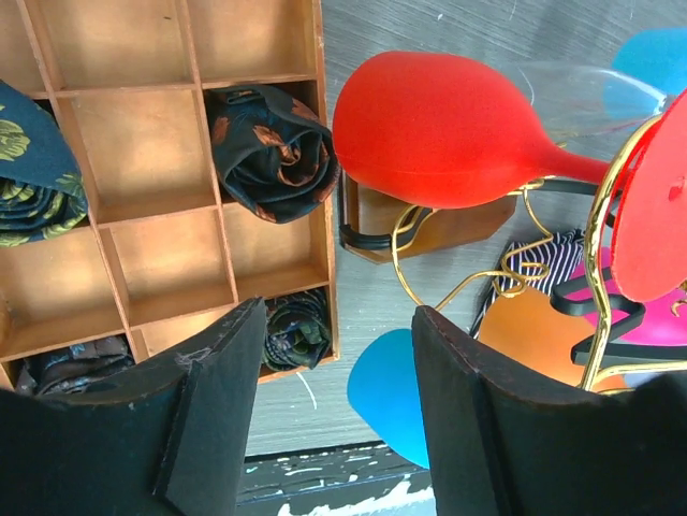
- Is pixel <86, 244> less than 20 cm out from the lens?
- No
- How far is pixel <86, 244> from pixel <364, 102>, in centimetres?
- 24.8 cm
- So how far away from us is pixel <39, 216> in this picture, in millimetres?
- 258 mm
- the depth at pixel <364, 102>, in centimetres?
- 21.3 cm
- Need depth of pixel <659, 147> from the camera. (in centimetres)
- 11.4 cm
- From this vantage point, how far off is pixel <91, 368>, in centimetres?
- 31.3 cm
